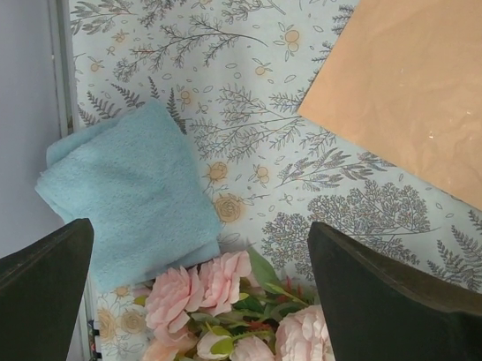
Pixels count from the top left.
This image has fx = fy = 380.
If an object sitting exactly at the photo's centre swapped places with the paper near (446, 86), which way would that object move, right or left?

right

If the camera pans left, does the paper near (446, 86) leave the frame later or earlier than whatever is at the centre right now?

earlier

